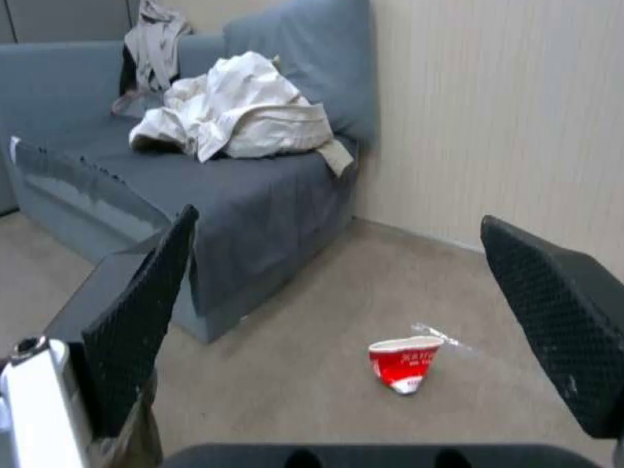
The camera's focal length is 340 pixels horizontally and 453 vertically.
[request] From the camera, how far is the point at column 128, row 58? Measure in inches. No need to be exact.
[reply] Close to 66 inches.
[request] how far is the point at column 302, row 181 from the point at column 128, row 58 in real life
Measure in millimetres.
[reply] About 1258 millimetres, straight-line.
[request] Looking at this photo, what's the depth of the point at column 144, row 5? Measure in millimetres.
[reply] I'd estimate 1685 millimetres.
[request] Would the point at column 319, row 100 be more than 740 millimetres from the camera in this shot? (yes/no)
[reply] yes
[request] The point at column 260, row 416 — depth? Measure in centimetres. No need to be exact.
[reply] The point at column 260, row 416 sits about 68 centimetres away.
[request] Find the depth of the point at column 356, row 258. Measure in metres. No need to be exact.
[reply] About 1.15 metres from the camera.
